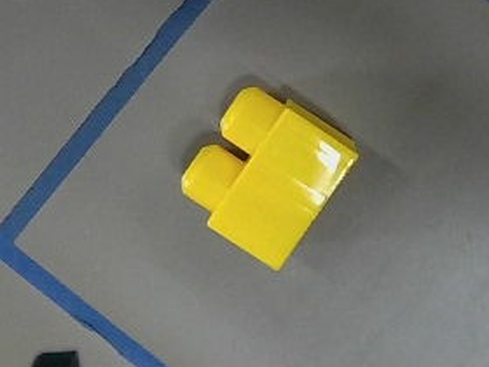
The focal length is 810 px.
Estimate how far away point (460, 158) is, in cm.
35.8
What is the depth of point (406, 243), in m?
0.362
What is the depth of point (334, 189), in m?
0.345
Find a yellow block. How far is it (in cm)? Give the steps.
Location: (262, 200)
Edge pixels: (223, 234), (307, 112)
Span in pixels = √((307 - 223)² + (234 - 112)²) = 148 px
True span ≈ 6.3 cm
Depth = focal length · true span / span in pixels = 810 · 6.3 / 148 = 34.5 cm
